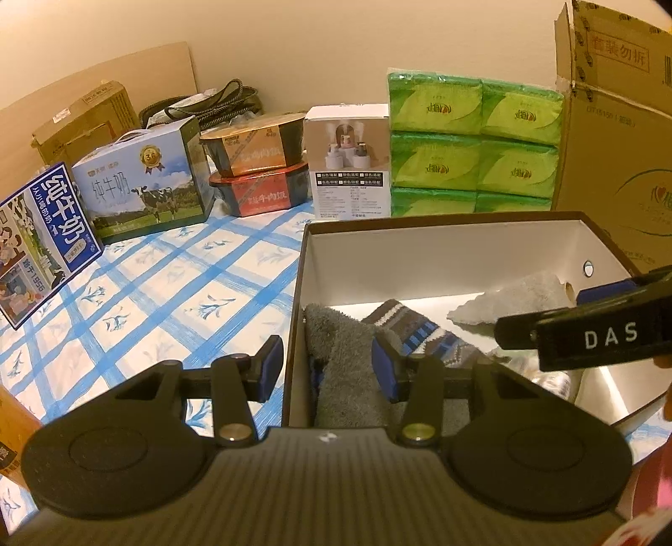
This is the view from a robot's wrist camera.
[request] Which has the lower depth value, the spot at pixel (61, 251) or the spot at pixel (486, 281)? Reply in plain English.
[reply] The spot at pixel (61, 251) and the spot at pixel (486, 281) differ in depth, and the closer of them is the spot at pixel (486, 281).
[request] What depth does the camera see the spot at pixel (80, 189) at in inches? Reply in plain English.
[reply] The spot at pixel (80, 189) sits 19.5 in from the camera.
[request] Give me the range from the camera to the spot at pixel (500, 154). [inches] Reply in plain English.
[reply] The estimated depth of the spot at pixel (500, 154) from the camera is 14.9 in.
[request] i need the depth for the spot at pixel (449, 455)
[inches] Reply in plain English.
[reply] The spot at pixel (449, 455) has a depth from the camera of 2.0 in.
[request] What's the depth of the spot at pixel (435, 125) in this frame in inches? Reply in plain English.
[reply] The depth of the spot at pixel (435, 125) is 15.1 in.
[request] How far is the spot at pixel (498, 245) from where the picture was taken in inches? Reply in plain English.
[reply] Looking through the camera, the spot at pixel (498, 245) is about 12.5 in away.
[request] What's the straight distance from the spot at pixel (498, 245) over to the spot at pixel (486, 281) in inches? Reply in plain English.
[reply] The actual distance between the spot at pixel (498, 245) and the spot at pixel (486, 281) is close to 2.1 in.
